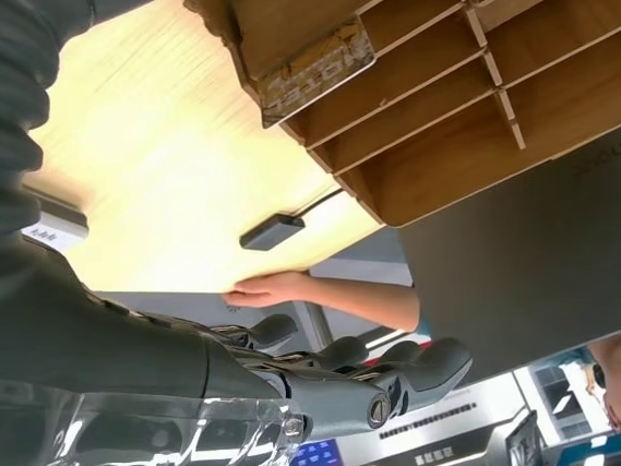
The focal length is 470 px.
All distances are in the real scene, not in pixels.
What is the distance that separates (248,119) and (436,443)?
743.1 centimetres

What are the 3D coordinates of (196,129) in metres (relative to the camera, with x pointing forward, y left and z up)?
(0.377, 0.088, 0.081)

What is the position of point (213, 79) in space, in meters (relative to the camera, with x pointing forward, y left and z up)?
(0.330, 0.066, 0.106)

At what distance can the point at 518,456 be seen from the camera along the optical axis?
4.604m

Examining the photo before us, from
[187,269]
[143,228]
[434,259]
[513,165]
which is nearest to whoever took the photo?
[513,165]

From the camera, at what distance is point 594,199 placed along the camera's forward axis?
32.3 cm

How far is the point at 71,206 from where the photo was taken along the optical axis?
16.54 inches

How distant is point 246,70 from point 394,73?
2.95 inches

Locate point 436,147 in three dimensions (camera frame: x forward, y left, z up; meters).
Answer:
(0.298, -0.082, 0.055)

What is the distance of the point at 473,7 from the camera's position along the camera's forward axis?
0.204m

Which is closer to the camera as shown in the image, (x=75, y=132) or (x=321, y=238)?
(x=75, y=132)

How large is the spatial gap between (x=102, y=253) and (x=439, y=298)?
0.358 metres

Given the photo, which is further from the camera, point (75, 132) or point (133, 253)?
point (133, 253)

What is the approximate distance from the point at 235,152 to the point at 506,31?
0.250 metres

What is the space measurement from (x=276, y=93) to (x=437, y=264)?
0.757 feet

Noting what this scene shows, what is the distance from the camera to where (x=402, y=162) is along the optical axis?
1.007 ft

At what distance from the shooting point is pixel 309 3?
0.694 ft

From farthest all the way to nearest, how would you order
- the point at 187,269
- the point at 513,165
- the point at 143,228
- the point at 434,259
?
the point at 187,269
the point at 143,228
the point at 434,259
the point at 513,165

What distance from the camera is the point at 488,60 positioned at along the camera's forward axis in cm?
22.4

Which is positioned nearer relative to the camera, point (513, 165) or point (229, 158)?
point (513, 165)

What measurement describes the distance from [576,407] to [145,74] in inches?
264.99

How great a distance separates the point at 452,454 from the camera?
6.610 meters

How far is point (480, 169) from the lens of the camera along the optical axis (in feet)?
0.923
